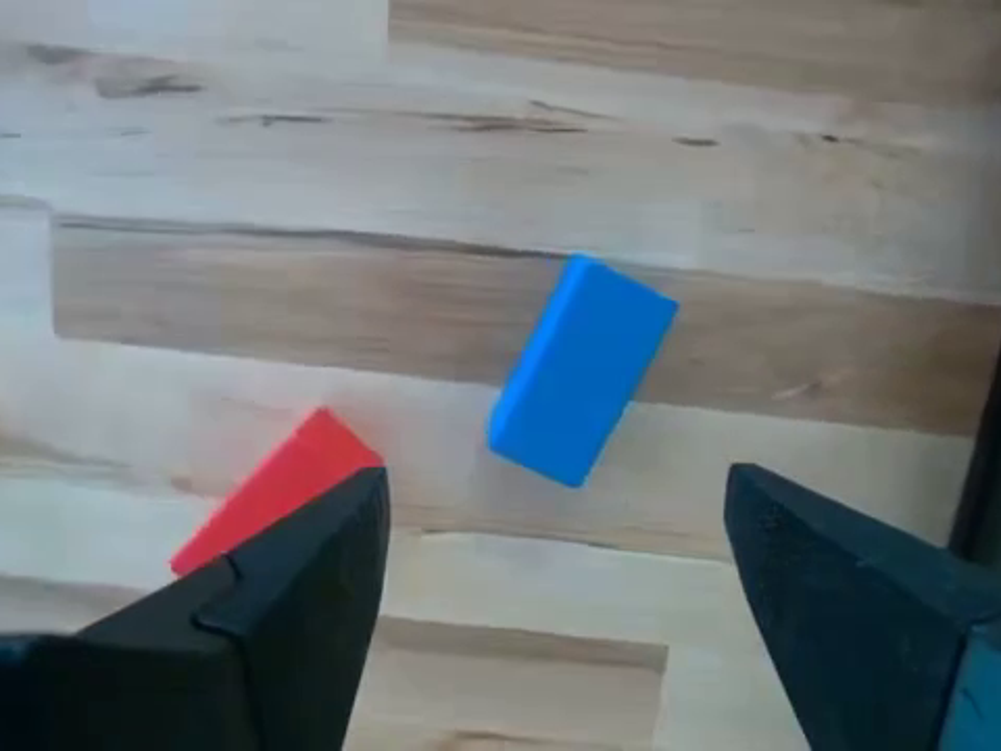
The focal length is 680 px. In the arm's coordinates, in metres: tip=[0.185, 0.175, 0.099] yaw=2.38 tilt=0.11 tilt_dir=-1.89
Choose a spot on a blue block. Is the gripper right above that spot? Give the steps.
Blue block: at (605, 320)
Spot straight below the gripper: (549, 367)
Error right in the picture ≈ 0.016 m
Error up in the picture ≈ 0.014 m
Picture right, in the arm's axes = (cos(yaw), sin(yaw)) = (cos(2.38), sin(2.38)) = (-0.724, 0.690)
Picture up, in the arm's axes = (-sin(yaw), cos(yaw)) = (-0.690, -0.724)
Move = error right * picture right + error up * picture up = 0.016 * (-0.724, 0.690) + 0.014 * (-0.690, -0.724) = (-0.021, 0.001) m
Goal = tip + move = (0.185, 0.175) + (-0.021, 0.001) = (0.164, 0.176) m
Length of the move = sqrt((-0.021)^2 + 0.001^2) = 0.021 m
Lined up (within 0.02 m)? 0.021 >= 0.02, so no
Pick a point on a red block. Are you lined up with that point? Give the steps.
Red block: at (324, 451)
Spot straight below the gripper: (549, 367)
Error right in the picture ≈ -0.069 m
Error up in the picture ≈ -0.033 m
Picture right, in the arm's axes = (cos(yaw), sin(yaw)) = (cos(2.38), sin(2.38)) = (-0.724, 0.690)
Picture up, in the arm's axes = (-sin(yaw), cos(yaw)) = (-0.690, -0.724)
Move = error right * picture right + error up * picture up = -0.069 * (-0.724, 0.690) + (-0.033) * (-0.690, -0.724) = (0.073, -0.024) m
Goal = tip + move = (0.185, 0.175) + (0.073, -0.024) = (0.258, 0.151) m
Length of the move = sqrt(0.073^2 + (-0.024)^2) = 0.077 m
Lined up (within 0.02 m)? 0.077 >= 0.02, so no
